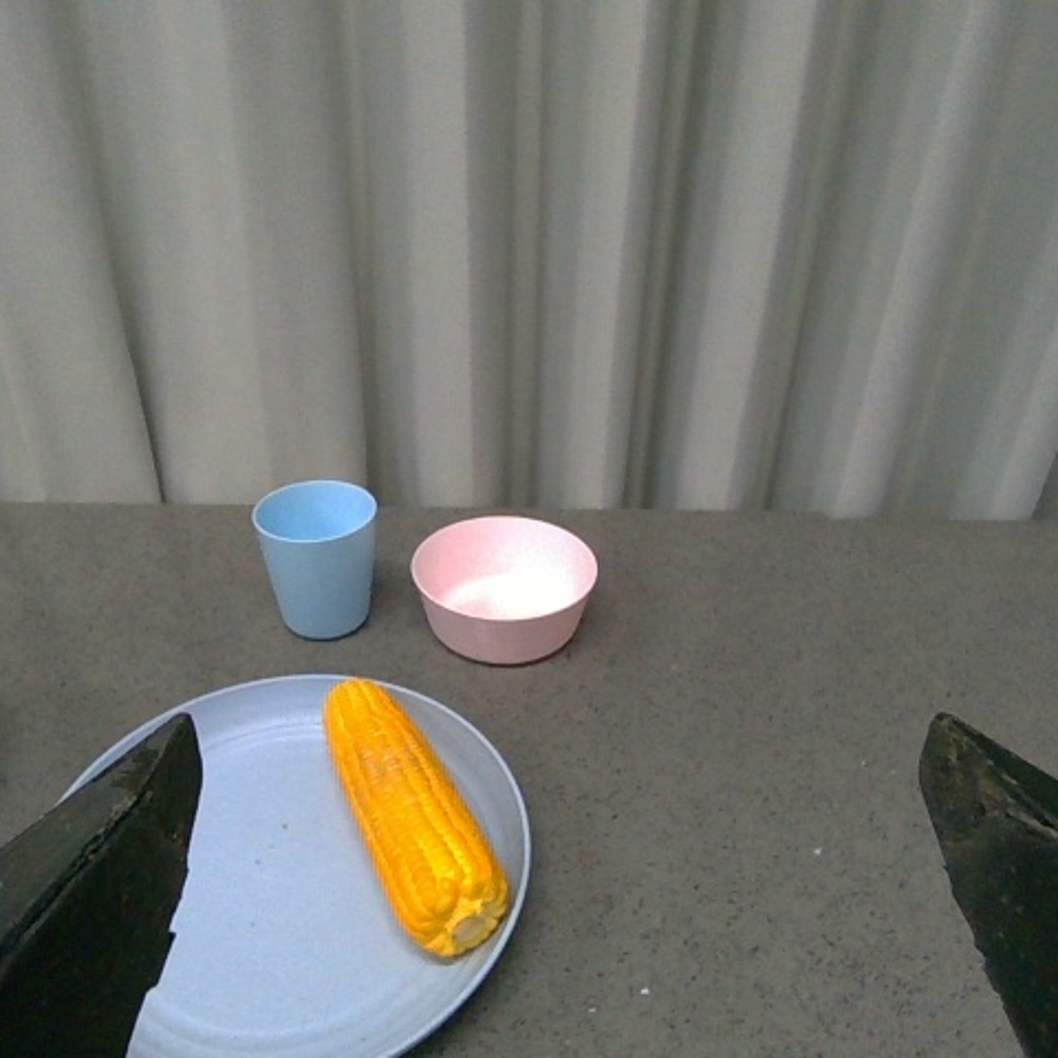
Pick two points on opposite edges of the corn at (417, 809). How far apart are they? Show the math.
Actual size ≈ 4.6 cm
Edges: (365, 836), (458, 789)
Size in pixels = √((458 − 365)² + (836 − 789)²) = 104 px
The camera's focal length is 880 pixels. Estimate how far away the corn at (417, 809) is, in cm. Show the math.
Depth = focal length × actual size / size in pixels = 880 × 4.6 / 104 = 38.9 cm
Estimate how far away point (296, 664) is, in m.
0.552
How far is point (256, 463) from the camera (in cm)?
71.8
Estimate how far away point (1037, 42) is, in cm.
56.6
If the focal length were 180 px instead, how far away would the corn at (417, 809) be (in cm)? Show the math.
Depth = focal length × actual size / size in pixels = 180 × 4.6 / 104 = 8.0 cm
